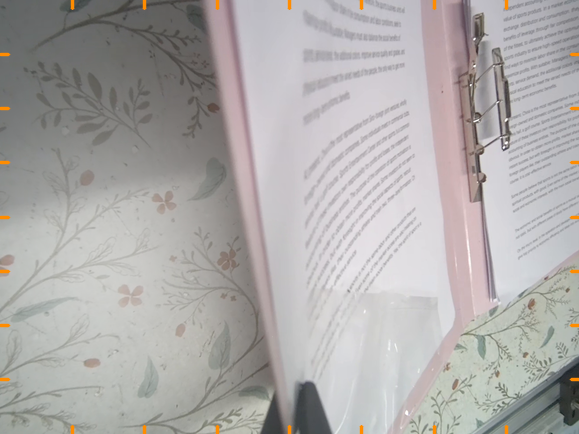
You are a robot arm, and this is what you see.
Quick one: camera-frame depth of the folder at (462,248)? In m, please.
0.250
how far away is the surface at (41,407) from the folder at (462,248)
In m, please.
0.308
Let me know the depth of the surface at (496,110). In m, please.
0.232
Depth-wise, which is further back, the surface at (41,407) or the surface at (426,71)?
surface at (426,71)
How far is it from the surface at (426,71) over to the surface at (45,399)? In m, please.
0.301
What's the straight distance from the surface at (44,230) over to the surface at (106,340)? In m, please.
0.066
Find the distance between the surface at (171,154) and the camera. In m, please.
0.171
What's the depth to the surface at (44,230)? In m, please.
0.155
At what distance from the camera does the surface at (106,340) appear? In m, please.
0.173
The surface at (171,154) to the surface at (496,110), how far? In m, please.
0.239
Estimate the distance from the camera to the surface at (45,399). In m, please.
0.166
